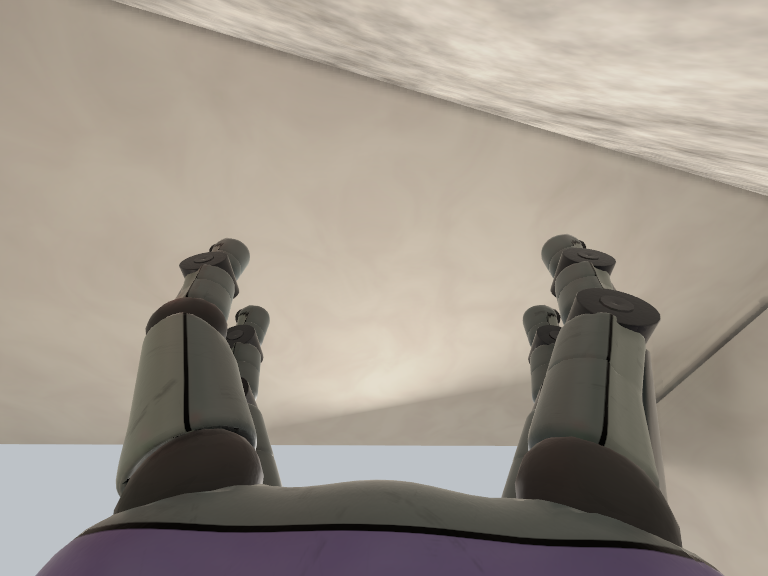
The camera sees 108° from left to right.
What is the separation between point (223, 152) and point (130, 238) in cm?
57.8

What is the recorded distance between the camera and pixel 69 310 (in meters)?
1.338

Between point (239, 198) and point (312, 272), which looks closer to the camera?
point (239, 198)

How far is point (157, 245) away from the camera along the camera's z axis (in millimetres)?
1220

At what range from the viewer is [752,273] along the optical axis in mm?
1747

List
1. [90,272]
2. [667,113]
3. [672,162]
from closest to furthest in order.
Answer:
[667,113]
[672,162]
[90,272]

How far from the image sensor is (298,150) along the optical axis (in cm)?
108.6

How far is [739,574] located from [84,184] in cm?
426.2

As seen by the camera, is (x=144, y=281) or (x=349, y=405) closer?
(x=144, y=281)

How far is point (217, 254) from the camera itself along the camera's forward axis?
0.356 feet

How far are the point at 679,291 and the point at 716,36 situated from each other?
224.0cm

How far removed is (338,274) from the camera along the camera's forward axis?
1.404 m

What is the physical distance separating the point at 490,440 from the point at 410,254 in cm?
207.5

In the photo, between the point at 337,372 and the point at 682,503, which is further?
the point at 682,503

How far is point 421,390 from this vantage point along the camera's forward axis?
78.53 inches

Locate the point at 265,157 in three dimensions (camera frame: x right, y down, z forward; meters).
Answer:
(-0.463, -0.510, 1.086)

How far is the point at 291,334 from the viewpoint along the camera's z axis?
157.8cm

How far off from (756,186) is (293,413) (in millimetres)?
2674

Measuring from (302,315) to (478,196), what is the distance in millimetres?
1073

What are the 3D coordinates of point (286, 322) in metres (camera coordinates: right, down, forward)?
(-0.536, 0.190, 1.528)

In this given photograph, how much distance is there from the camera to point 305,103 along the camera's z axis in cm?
100.8

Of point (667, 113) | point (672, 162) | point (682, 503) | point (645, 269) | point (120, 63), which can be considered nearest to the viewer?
point (667, 113)

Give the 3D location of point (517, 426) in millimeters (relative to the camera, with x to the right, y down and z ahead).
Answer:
(1166, 1210, 2427)
